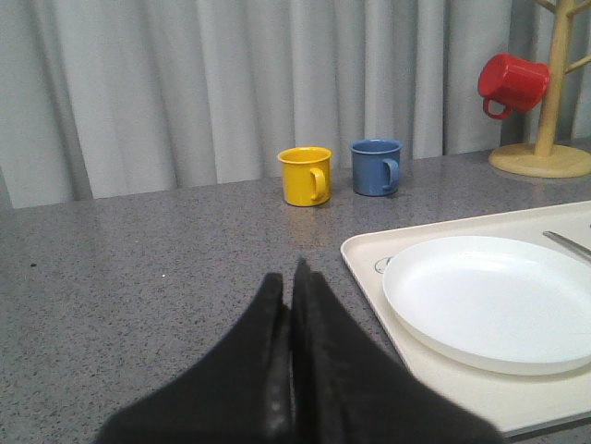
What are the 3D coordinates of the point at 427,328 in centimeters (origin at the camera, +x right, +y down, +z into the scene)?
(10.7, 10.4, 37.4)

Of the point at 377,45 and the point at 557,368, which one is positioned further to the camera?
the point at 377,45

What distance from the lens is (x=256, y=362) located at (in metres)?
0.07

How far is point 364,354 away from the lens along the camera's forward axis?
0.08 meters

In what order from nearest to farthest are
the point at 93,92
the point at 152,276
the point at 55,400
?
the point at 55,400
the point at 152,276
the point at 93,92

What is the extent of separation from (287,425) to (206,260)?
18.21 inches

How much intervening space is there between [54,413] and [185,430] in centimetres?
33.5

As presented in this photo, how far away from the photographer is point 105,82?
0.69 m

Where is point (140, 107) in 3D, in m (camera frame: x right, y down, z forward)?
(-0.242, -0.145, 0.708)

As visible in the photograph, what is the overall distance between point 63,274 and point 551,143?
723 millimetres

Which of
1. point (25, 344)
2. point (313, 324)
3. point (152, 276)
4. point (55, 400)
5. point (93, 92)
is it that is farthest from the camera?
point (93, 92)

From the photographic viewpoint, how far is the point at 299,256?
1.678 ft

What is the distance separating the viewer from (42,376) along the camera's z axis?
360 mm

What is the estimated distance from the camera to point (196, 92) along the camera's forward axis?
2.393ft

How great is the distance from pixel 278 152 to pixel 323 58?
172 millimetres

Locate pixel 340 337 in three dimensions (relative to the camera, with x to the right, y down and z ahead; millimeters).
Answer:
(8, 25, 85)

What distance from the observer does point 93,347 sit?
389 mm

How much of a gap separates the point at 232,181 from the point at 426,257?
0.41 metres

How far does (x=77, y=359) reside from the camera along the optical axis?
1.232 ft

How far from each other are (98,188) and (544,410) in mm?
679

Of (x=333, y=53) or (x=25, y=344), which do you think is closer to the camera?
(x=25, y=344)

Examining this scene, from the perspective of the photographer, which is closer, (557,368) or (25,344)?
(557,368)

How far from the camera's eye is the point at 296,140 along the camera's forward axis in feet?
2.53
